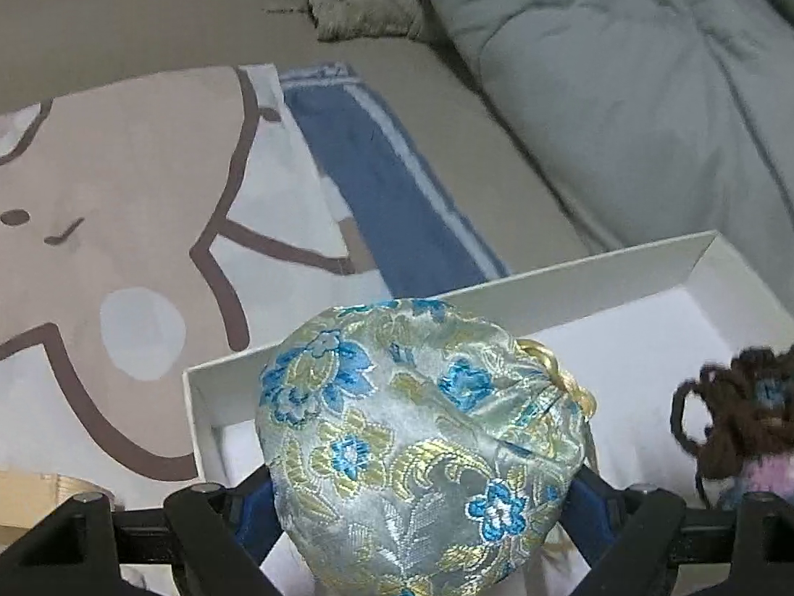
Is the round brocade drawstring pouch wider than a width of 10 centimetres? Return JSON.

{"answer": false}

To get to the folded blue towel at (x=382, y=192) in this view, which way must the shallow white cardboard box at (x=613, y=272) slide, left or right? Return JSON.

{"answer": "left"}

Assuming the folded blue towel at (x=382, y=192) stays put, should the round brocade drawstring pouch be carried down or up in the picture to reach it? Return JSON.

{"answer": "up"}

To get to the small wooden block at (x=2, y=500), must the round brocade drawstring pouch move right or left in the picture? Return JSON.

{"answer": "left"}

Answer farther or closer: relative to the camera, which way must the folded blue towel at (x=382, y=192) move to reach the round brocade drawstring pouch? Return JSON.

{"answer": "closer"}

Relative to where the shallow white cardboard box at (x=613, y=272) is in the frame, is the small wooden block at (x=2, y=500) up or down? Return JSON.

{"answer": "down"}

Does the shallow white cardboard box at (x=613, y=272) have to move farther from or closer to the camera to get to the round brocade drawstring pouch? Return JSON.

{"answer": "closer"}

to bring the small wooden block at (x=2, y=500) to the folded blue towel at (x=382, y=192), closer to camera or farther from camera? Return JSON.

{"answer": "farther"}

